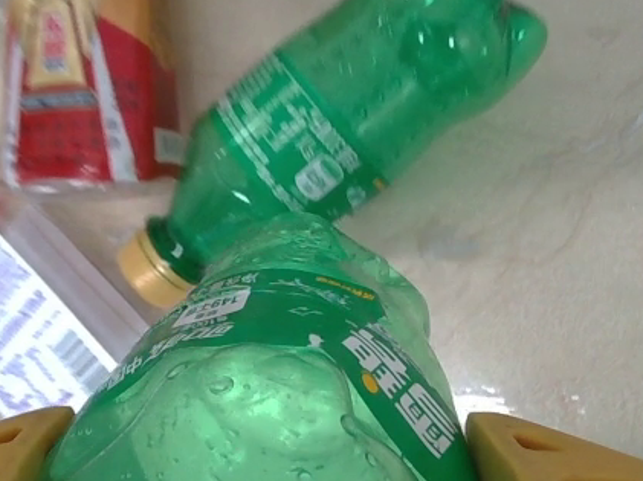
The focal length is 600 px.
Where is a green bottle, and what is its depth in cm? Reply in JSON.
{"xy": [426, 43], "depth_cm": 17.5}
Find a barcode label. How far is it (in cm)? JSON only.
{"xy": [74, 350], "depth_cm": 22.5}
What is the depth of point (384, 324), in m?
0.097
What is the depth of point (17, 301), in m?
0.230
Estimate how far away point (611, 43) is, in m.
0.215
